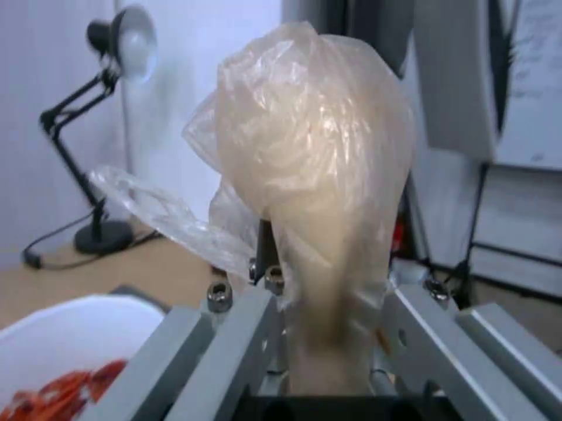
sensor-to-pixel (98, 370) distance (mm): 402
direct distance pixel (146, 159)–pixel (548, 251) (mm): 2977
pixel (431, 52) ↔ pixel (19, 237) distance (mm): 1825
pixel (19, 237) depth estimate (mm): 908
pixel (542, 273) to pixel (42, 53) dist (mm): 3281
